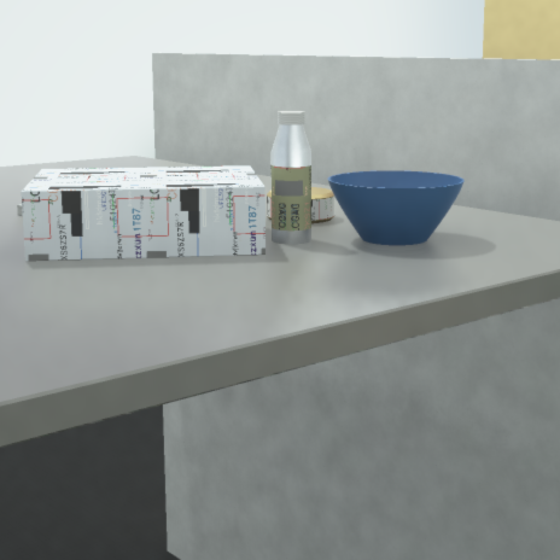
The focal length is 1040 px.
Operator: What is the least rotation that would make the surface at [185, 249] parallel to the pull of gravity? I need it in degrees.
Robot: 0 deg
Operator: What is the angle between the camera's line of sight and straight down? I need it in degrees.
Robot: 77 deg
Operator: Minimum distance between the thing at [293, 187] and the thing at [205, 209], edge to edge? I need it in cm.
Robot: 1.4cm
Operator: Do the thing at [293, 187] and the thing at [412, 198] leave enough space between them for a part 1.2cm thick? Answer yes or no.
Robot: yes
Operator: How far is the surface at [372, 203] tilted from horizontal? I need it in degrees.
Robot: 63 deg
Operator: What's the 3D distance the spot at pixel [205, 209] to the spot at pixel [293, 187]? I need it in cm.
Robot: 11.2cm
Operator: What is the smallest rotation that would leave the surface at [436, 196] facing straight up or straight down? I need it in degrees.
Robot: 67 deg
